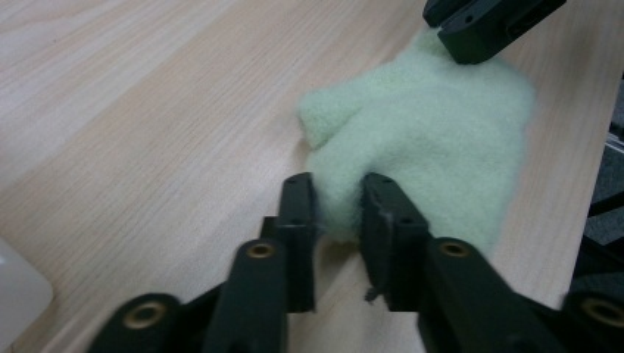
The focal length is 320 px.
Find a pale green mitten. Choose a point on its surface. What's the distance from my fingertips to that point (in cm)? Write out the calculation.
Where the fingertips would meet: at (339, 197), depth ~ 11.4 cm
Pale green mitten: at (421, 122), depth ~ 9.7 cm
Ahead = object depth - fingertip depth = 9.7 - 11.4 = -1.7 cm
Right of the fingertips ~ 2.4 cm
Down from the fingertips ~ -2.4 cm
Distance = sqrt(ahead**2 + right**2 + down**2) = sqrt((-1.7)**2 + 2.4**2 + (-2.4)**2) = 3.8 cm
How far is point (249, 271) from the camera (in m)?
0.06
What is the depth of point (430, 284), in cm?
6.5
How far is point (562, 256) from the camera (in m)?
0.12
